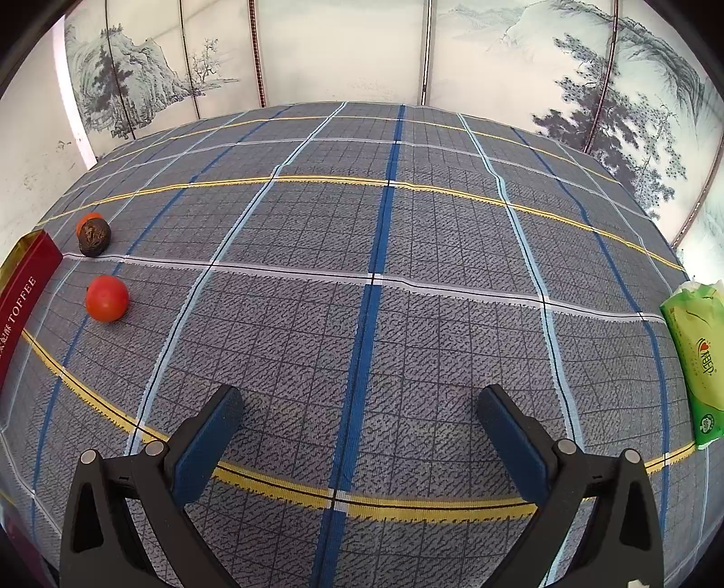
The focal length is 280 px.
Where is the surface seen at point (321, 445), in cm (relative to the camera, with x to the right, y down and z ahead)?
(-1.6, 5.4, 10.0)

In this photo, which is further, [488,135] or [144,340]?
[488,135]

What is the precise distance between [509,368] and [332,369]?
84 millimetres

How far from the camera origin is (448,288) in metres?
0.147

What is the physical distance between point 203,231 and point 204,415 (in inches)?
6.11

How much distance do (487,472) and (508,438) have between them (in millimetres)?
27

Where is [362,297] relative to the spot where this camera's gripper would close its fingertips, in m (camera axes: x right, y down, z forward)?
(0.000, -0.042, 0.014)

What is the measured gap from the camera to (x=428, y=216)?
0.185 meters

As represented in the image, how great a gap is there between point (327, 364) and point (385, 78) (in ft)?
2.662

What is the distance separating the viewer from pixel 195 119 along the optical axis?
859 mm

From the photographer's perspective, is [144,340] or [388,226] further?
[388,226]

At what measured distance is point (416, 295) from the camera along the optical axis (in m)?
0.144

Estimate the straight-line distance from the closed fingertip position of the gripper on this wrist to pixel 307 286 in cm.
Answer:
6.0

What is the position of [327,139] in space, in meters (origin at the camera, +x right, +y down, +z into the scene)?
(-0.038, -0.199, 0.283)

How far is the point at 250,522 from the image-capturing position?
0.259 ft

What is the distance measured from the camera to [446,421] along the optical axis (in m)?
0.105

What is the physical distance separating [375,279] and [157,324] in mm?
132

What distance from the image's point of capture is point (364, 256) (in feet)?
0.529

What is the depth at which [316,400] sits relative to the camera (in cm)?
11.2

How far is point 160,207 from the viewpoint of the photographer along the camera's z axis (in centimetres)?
21.2

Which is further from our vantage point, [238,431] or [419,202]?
[419,202]

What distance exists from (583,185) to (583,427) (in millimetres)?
337

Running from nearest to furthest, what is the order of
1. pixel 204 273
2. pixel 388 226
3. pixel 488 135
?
pixel 204 273 → pixel 388 226 → pixel 488 135

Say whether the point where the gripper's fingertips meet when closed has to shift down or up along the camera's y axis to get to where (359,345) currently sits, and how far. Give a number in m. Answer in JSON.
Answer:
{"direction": "up", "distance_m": 0.019}

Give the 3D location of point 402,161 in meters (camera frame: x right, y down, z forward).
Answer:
(0.040, -0.142, 0.242)

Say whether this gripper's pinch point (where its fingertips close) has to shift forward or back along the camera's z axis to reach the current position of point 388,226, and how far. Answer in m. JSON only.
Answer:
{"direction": "forward", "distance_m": 0.049}

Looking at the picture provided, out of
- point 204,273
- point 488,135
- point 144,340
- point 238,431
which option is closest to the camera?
point 238,431
